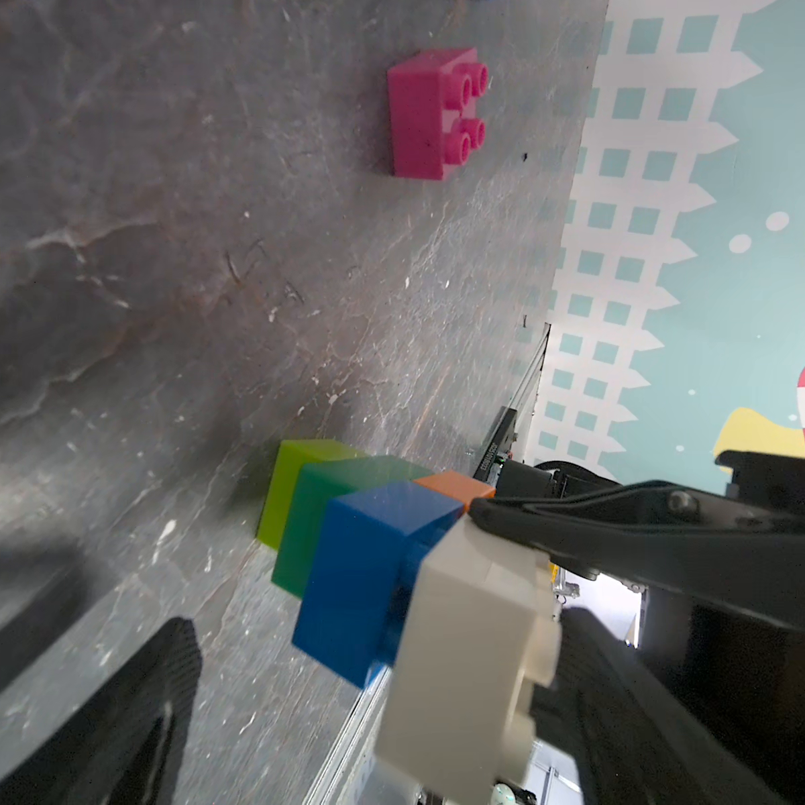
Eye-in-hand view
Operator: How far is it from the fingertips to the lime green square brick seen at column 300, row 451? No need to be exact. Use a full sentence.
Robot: Measured from the fingertips, the lime green square brick seen at column 300, row 451 is 0.06 m away.
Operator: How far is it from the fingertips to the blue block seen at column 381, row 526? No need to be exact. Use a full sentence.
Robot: Measured from the fingertips, the blue block seen at column 381, row 526 is 0.02 m away.
